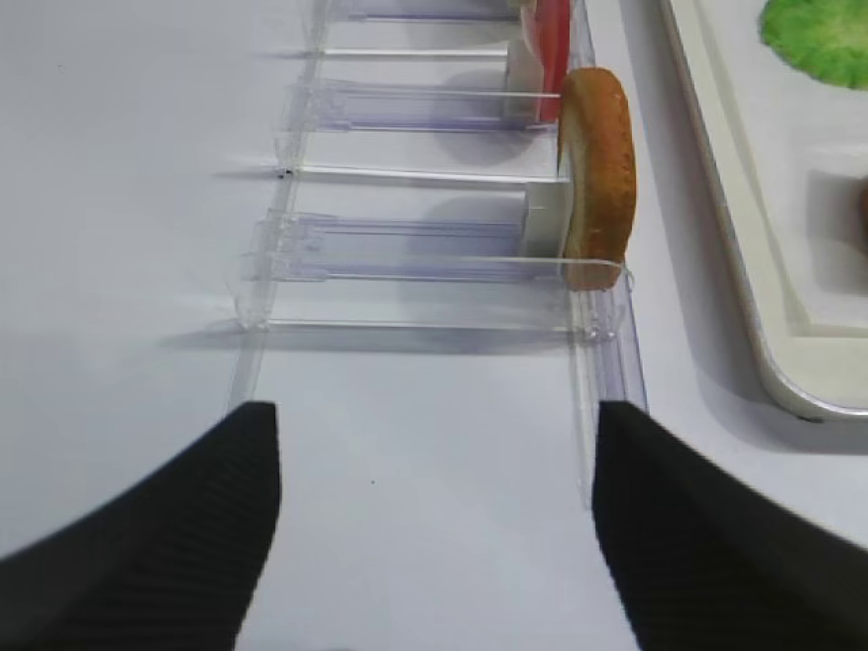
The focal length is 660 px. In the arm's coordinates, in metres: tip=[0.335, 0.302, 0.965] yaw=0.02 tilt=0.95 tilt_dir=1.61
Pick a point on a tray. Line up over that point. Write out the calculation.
Tray: at (811, 366)
Going straight down, the gripper lands at: (444, 595)
Gap right in the image: about 0.164 m
Gap up in the image: about 0.092 m
Image right, in the arm's axes = (cos(yaw), sin(yaw)) = (cos(0.02), sin(0.02)) = (1.000, 0.020)
Image up, in the arm's axes = (-sin(yaw), cos(yaw)) = (-0.020, 1.000)
Move = gap right * image right + gap up * image up = 0.164 * (1.000, 0.020) + 0.092 * (-0.020, 1.000) = (0.162, 0.095) m
New position = tip + move = (0.335, 0.302) + (0.162, 0.095) = (0.497, 0.397) m
Length of the move = sqrt(0.162^2 + 0.095^2) = 0.188 m
Lined up to begin with (within 0.02 m)? 0.188 >= 0.02, so no
